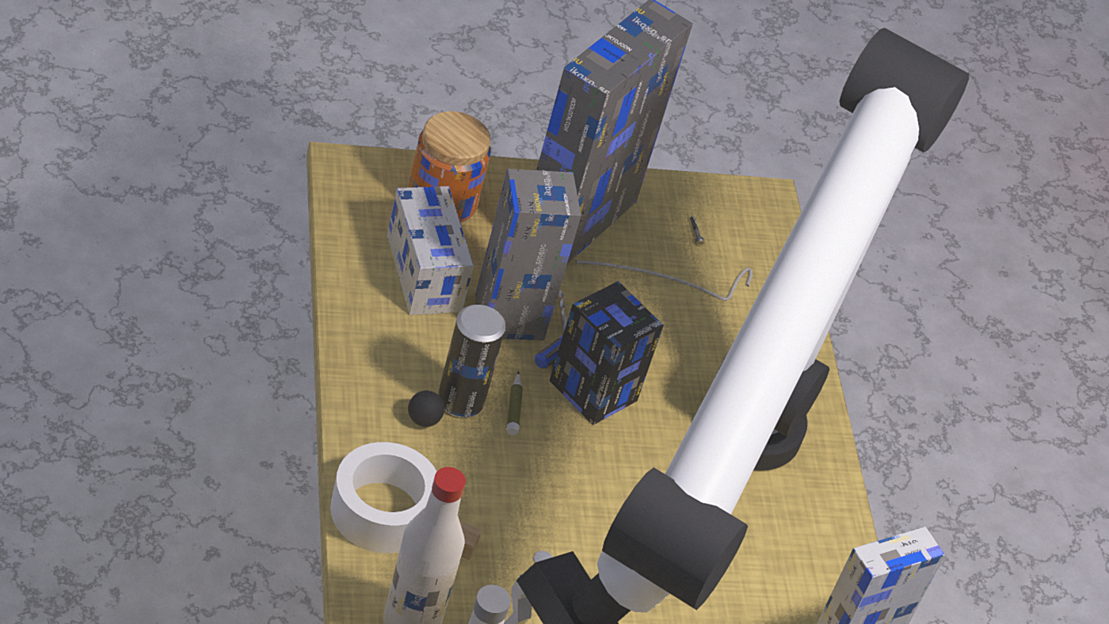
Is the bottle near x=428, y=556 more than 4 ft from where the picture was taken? Yes
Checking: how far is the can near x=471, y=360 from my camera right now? 8.3 ft
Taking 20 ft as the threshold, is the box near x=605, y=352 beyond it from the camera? No
